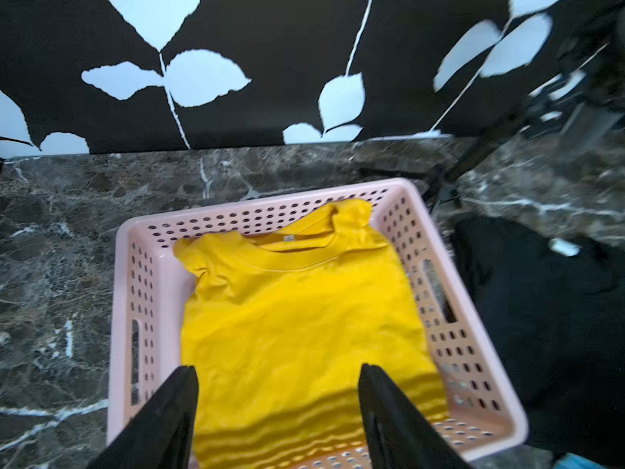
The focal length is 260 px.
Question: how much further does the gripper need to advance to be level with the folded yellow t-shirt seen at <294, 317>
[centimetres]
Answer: 17.1 cm.

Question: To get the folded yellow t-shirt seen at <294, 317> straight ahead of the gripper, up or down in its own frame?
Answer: Down.

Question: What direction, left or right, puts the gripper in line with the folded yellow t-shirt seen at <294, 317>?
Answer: Right.

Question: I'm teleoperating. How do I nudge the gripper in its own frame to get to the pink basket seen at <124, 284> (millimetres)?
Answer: Left by 144 mm / down by 66 mm / forward by 134 mm.

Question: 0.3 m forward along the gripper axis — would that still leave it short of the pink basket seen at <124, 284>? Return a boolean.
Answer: False

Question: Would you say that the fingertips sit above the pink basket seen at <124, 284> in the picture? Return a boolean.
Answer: False.

